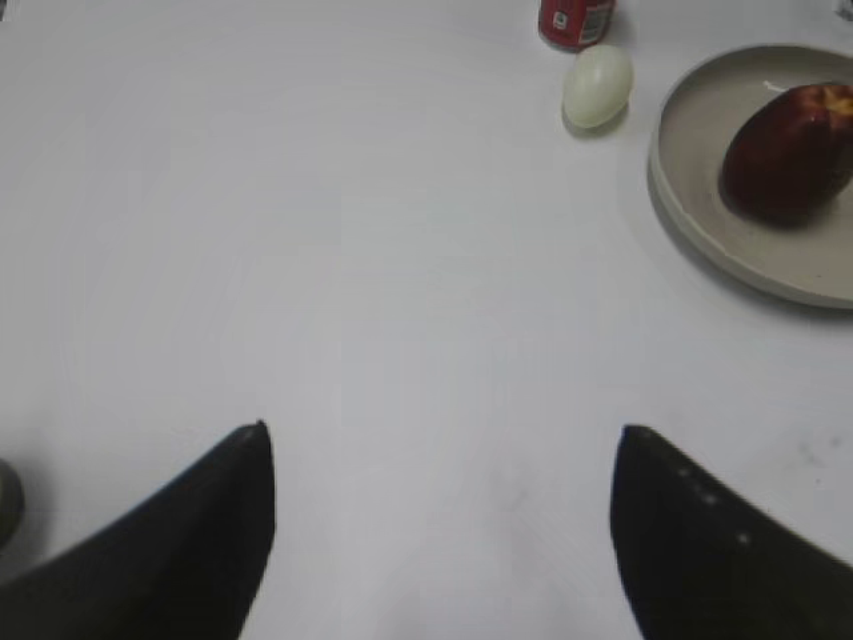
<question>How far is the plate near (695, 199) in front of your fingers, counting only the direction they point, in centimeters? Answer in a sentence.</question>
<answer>Along where the gripper points, the separation between its tips and the plate near (695, 199) is 32.8 cm.</answer>
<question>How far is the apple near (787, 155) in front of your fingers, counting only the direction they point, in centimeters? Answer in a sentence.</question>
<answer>Along where the gripper points, the separation between its tips and the apple near (787, 155) is 29.0 cm.</answer>
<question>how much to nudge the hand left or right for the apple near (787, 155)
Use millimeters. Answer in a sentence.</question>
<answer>The arm's lateral step to align the jaws with the apple near (787, 155) is 204 mm to the right.</answer>
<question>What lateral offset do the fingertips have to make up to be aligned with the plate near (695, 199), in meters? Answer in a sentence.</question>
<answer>Measured left/right from the fingertips, the plate near (695, 199) sits 0.170 m to the right.</answer>
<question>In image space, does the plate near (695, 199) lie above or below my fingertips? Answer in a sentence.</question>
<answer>The plate near (695, 199) appears above the fingertips in the image.</answer>
